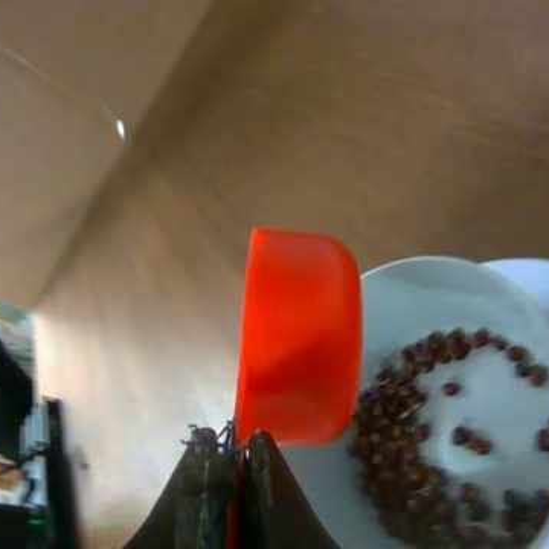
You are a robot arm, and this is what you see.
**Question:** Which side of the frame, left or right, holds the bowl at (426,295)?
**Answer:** right

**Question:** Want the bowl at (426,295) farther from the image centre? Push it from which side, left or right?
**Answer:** left

